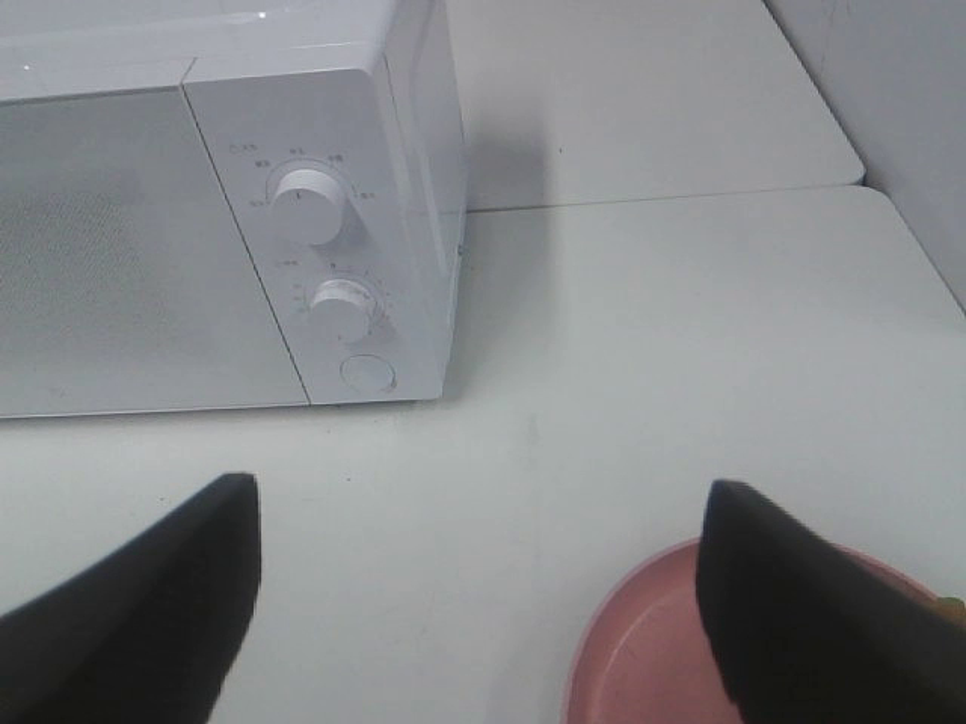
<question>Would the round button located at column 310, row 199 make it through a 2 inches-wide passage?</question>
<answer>yep</answer>
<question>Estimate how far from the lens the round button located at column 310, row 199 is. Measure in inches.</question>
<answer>Somewhere near 14.9 inches.</answer>
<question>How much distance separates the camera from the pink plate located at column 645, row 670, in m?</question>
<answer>Depth: 0.375 metres.</answer>
